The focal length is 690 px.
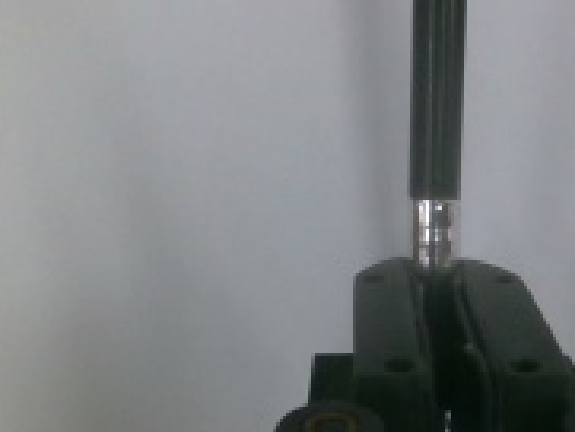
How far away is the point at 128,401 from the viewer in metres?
0.143

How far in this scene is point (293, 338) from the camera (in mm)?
139

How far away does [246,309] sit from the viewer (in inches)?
5.61

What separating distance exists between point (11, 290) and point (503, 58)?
11.6 centimetres

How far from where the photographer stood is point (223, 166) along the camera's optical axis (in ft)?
0.497

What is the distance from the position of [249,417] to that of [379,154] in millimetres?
60

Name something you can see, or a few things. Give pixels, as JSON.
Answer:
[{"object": "brush", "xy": [436, 71]}]

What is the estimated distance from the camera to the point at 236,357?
0.461 ft

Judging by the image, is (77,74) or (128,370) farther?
(77,74)

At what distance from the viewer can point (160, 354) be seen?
0.144 m

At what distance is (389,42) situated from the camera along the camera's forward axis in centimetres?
15.1

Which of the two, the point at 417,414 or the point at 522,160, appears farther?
the point at 522,160

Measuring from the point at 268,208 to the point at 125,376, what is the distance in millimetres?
45

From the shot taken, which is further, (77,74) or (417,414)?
(77,74)

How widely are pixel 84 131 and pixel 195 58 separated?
29 millimetres

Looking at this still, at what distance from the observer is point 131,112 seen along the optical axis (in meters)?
0.159

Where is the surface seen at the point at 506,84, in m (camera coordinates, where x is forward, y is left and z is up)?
(0.143, -0.046, 0.028)

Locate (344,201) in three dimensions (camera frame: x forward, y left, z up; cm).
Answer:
(14.4, -1.2, 0.3)
